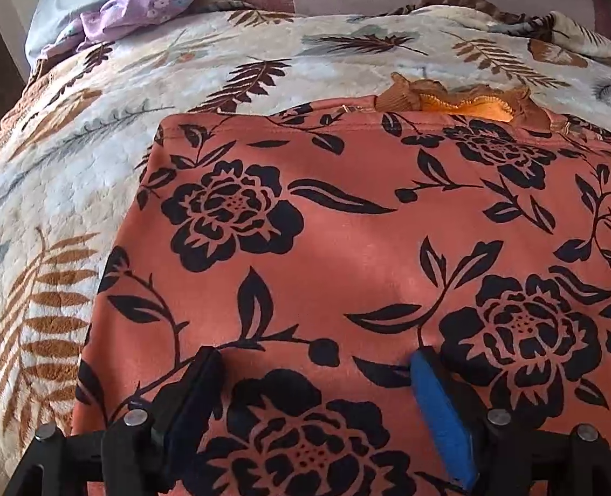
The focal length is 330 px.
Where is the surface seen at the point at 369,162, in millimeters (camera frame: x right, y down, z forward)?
(35, -48, 178)

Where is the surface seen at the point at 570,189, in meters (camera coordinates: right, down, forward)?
(0.164, -0.039, 0.156)

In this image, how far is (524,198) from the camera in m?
0.153

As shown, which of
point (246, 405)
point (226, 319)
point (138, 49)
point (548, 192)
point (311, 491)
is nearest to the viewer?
point (311, 491)

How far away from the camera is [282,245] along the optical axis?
5.82 inches

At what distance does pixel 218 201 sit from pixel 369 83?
197mm

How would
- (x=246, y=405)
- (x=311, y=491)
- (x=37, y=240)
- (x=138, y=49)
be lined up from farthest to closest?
(x=138, y=49), (x=37, y=240), (x=246, y=405), (x=311, y=491)

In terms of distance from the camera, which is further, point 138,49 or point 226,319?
point 138,49

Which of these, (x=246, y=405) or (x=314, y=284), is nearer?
(x=246, y=405)

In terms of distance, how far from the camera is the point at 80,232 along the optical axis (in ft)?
0.661

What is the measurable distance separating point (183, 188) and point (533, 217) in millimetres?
196

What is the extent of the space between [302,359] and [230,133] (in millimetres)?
151

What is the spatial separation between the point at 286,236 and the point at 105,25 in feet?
1.783

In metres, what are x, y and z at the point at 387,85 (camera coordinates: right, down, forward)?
(0.074, -0.150, 0.272)

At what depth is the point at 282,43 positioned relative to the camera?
1.201 ft

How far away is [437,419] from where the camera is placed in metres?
0.080

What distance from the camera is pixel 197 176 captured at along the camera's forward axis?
0.188m

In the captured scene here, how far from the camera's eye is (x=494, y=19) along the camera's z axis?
38.5 centimetres

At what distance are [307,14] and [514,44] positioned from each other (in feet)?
1.110

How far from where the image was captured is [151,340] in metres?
0.123

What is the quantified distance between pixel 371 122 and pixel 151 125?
7.92 inches

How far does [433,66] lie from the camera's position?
297 mm

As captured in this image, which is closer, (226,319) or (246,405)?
(246,405)
